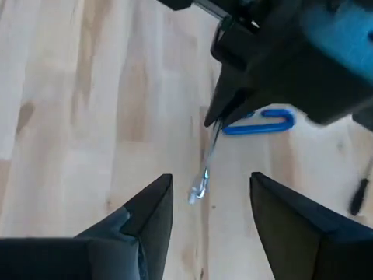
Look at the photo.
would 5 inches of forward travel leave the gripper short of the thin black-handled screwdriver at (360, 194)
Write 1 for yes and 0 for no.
1
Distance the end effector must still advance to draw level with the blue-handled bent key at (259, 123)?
That'd be 19.8 centimeters.
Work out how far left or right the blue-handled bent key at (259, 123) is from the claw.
That's 7.3 centimeters to the right.
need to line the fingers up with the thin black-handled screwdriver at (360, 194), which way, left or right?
The thin black-handled screwdriver at (360, 194)? right.
